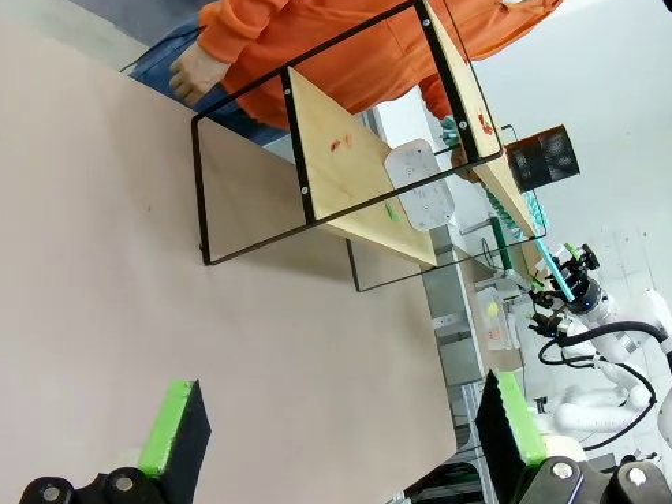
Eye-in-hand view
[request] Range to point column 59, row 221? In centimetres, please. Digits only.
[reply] 39.5
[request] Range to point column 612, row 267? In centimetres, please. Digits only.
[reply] 256.4
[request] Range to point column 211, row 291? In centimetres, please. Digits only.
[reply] 55.1
